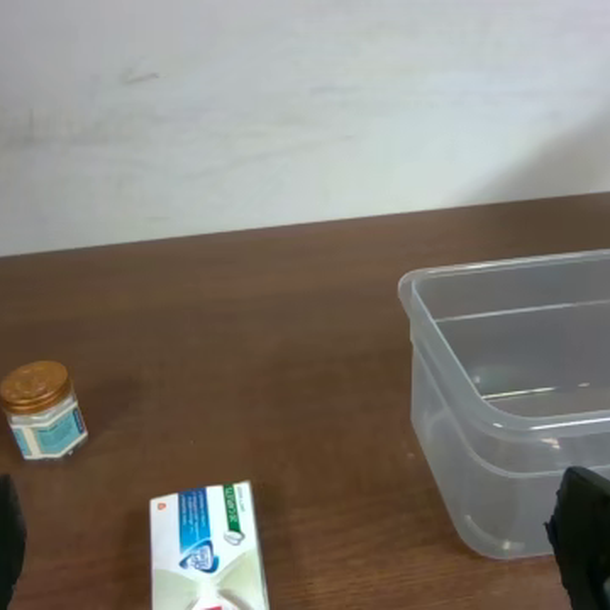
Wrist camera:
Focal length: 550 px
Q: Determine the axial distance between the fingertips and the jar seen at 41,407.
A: 7.4 in.
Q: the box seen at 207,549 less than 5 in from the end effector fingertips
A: No.
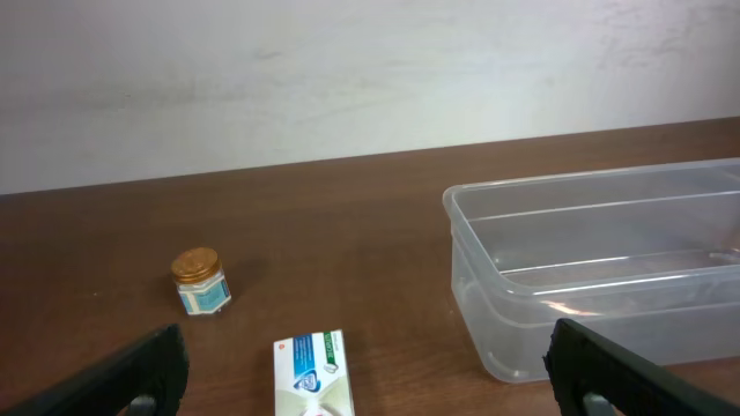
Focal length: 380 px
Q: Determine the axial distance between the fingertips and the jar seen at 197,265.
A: 7.8 in.
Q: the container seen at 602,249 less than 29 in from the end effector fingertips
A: Yes.
